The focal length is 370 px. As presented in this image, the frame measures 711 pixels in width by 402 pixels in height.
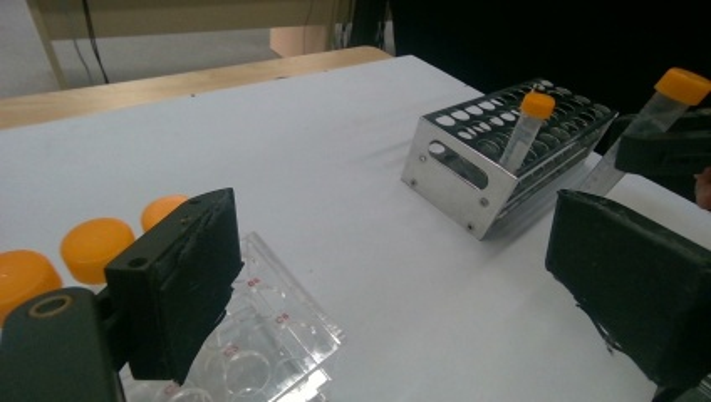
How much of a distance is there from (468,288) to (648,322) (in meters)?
0.223

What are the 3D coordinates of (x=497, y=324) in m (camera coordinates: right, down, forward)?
(0.105, 0.091, 0.267)

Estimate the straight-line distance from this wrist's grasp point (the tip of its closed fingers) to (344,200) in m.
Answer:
0.228

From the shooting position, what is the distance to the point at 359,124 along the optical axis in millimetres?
443

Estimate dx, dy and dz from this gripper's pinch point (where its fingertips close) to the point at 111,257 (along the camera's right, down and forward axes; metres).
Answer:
(-0.089, 0.016, 0.006)

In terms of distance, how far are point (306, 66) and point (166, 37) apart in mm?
2033

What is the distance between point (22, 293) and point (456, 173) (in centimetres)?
29.1

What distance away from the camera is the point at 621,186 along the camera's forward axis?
0.435 meters

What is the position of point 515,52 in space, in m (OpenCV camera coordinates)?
(0.488, -0.452, 1.101)

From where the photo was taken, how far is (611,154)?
8.44 inches

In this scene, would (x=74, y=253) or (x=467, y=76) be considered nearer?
(x=74, y=253)

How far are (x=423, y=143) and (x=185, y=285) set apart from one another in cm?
29.1

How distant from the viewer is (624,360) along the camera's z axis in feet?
0.855

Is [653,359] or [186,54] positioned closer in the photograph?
[653,359]

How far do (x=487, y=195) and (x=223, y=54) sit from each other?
217.7 cm

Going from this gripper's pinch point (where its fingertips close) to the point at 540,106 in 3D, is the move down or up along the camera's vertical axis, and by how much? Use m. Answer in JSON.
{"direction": "up", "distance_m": 0.069}

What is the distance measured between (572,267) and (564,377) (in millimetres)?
204

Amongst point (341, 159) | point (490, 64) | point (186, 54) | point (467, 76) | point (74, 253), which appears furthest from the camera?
point (186, 54)

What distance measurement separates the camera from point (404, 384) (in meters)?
0.223

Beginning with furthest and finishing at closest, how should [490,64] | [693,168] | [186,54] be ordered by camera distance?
[186,54] > [490,64] > [693,168]

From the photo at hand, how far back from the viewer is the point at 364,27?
4.942 feet

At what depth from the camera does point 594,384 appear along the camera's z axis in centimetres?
24.3

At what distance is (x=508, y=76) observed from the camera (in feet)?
3.751

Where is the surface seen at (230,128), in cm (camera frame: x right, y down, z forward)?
(-13.5, -7.9, 39.4)

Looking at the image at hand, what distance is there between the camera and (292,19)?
1654 millimetres

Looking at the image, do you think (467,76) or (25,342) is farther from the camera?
(467,76)

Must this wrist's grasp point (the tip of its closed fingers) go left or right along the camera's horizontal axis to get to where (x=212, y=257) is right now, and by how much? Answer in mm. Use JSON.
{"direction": "left", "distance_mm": 42}
